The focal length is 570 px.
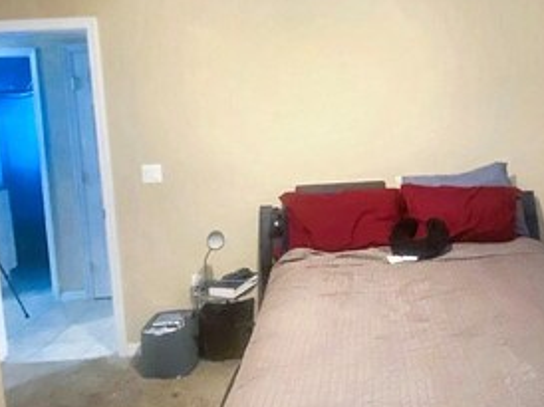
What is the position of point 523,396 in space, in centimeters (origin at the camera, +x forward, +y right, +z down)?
(153, 69, 52)

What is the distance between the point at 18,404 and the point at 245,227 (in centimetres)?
141

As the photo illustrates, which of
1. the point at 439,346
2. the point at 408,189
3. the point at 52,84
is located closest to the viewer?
the point at 439,346

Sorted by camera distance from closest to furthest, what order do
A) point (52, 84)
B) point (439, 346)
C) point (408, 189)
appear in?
point (439, 346) < point (408, 189) < point (52, 84)

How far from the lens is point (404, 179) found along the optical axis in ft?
10.6

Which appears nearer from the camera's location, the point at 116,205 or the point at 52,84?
the point at 116,205

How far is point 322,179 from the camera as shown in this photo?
338cm

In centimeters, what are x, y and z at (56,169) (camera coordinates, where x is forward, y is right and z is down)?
(459, -156, -28)

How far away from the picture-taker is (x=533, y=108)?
315 cm

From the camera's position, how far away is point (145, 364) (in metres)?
3.31

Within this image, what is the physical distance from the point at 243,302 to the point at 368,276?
0.94 metres

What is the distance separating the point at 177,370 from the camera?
329 cm

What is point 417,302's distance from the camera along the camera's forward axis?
225 centimetres

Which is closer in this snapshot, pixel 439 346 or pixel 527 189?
pixel 439 346

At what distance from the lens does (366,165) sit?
10.9 ft

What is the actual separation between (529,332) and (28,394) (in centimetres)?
262

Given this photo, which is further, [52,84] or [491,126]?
[52,84]

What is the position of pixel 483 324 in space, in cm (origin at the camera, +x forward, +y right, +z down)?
(199, 76, 43)

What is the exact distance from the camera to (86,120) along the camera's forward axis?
14.8 feet

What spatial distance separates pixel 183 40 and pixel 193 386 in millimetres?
1860

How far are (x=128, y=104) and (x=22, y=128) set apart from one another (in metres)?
2.33

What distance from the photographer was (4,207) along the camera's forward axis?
519cm

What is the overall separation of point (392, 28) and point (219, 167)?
1.29 m
